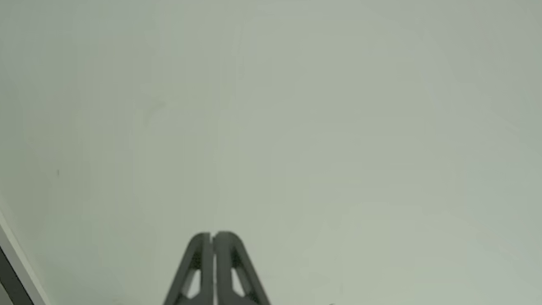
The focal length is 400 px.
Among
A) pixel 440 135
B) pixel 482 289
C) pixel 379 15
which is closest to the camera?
pixel 379 15

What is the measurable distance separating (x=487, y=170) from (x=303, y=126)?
0.28m

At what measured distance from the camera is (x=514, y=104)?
1.965ft

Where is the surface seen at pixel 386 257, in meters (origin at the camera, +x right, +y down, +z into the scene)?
(0.192, 0.178, 0.692)

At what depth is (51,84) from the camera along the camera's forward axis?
1.732 feet

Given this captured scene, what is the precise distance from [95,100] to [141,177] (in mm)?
130

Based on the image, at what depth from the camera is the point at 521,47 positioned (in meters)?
0.57

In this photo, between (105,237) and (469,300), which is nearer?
(105,237)

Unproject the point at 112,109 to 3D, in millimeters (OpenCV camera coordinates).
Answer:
(-222, -62, 550)

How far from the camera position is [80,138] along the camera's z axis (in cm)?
56.3

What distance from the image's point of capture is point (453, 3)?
0.54 meters

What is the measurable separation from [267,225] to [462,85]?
330 millimetres

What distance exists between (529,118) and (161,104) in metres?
0.50

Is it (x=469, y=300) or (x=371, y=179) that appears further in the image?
(x=469, y=300)

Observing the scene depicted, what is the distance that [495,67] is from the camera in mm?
577

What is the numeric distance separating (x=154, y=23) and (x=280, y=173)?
0.27 meters

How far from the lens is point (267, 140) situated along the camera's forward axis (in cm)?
59.0

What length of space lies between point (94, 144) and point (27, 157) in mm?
113

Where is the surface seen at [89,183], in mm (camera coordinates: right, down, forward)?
(-283, 46, 594)

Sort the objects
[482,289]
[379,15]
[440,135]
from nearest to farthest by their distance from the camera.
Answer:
1. [379,15]
2. [440,135]
3. [482,289]

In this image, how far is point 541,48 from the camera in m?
0.57

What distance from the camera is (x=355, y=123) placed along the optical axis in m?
0.59
